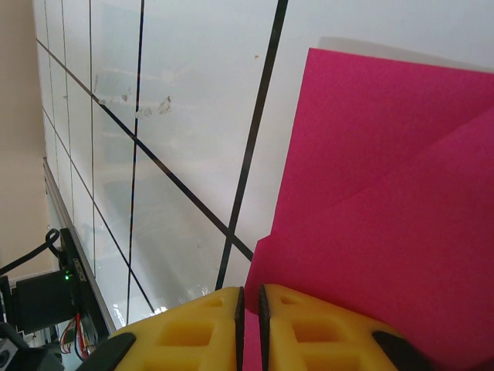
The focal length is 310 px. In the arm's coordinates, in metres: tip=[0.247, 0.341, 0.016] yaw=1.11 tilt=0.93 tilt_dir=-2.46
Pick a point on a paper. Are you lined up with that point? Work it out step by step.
Paper: at (386, 178)
Where the gripper would land if lowered straight down: (259, 298)
Error right in the image ~ 0.039 m
Error up in the image ~ 0.039 m
Image right, in the arm's axes = (cos(yaw), sin(yaw)) = (cos(1.11), sin(1.11)) = (0.445, 0.896)
Image up, in the arm's axes = (-sin(yaw), cos(yaw)) = (-0.896, 0.445)
Move = error right * image right + error up * image up = 0.039 * (0.445, 0.896) + 0.039 * (-0.896, 0.445) = (-0.018, 0.052) m
Target = tip + move = (0.247, 0.341) + (-0.018, 0.052) = (0.229, 0.393) m
Length of the move = sqrt((-0.018)**2 + 0.052**2) = 0.055 m
Lined up (within 0.02 m)? 0.055 >= 0.02, so no
